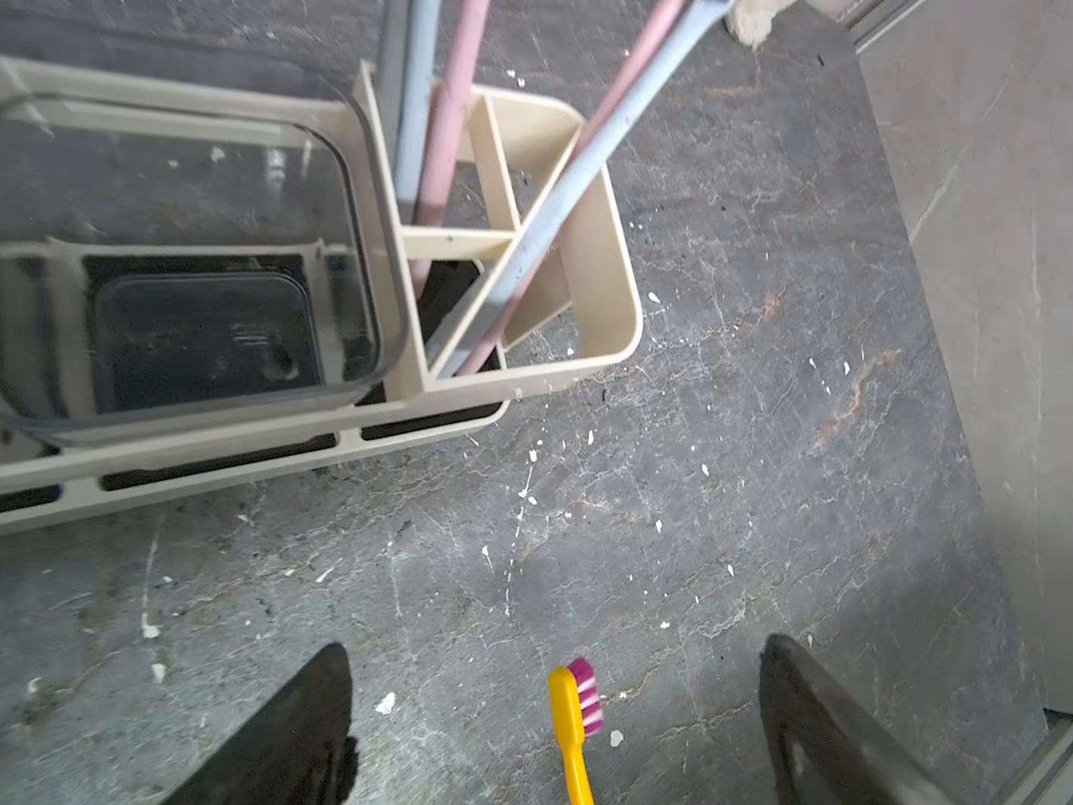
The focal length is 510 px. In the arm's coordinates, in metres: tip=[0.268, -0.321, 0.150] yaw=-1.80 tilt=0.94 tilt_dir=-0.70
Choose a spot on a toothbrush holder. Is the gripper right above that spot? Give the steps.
Toothbrush holder: at (606, 280)
Going straight down, the gripper lands at: (379, 624)
Error right in the picture ≈ 0.036 m
Error up in the picture ≈ 0.102 m
Picture right, in the arm's axes = (cos(yaw), sin(yaw)) = (cos(-1.80), sin(-1.80)) = (-0.227, -0.974)
Picture up, in the arm's axes = (-sin(yaw), cos(yaw)) = (0.974, -0.227)
Move = error right × picture right + error up × picture up = 0.036 × (-0.227, -0.974) + 0.102 × (0.974, -0.227) = (0.091, -0.058) m
Goal = tip + move = (0.268, -0.321) + (0.091, -0.058) = (0.359, -0.379) m
Distance to move = √(0.091² + (-0.058)²) = 0.108 m
Lined up (within 0.02 m)? 0.108 ≥ 0.02, so no
